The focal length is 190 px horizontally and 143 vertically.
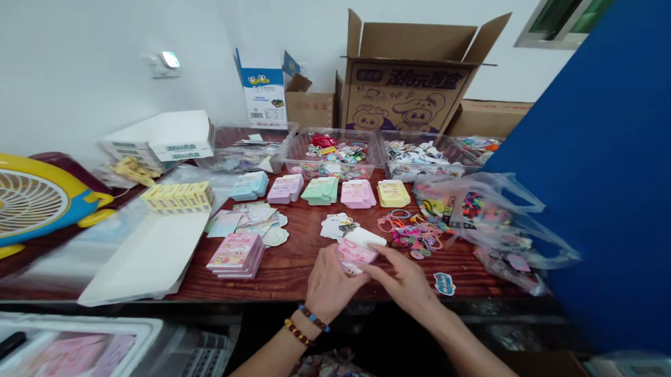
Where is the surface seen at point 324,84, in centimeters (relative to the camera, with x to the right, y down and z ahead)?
(-7.1, -90.5, 125.7)

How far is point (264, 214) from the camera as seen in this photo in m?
0.543

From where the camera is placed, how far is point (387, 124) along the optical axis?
1.020m

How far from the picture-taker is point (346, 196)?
0.599 m

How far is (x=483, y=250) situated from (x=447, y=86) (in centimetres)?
88.0

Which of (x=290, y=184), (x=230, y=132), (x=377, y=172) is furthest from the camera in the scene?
(x=230, y=132)

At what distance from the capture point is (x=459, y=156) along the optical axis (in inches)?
31.91

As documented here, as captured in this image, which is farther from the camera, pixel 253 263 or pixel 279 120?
pixel 279 120

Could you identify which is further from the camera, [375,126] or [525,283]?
[375,126]

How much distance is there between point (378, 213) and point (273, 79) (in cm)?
104.8

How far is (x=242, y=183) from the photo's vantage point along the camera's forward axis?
62.7 centimetres

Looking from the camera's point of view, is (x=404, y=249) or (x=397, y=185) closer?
(x=404, y=249)

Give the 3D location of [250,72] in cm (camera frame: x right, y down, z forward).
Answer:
(-43.1, -78.6, 99.0)

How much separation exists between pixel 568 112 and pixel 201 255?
0.950 meters

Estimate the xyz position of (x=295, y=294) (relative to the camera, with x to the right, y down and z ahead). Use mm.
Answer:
(-79, 276, 371)

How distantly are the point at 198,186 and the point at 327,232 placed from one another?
39.0cm

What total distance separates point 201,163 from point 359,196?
60.6cm

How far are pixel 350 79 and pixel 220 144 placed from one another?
0.707 meters

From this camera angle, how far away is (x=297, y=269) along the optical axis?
411 millimetres

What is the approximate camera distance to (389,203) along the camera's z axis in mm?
589

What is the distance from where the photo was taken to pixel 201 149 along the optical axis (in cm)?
55.3

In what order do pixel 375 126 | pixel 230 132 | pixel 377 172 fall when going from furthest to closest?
pixel 375 126 > pixel 230 132 > pixel 377 172

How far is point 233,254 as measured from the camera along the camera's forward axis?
0.369 m
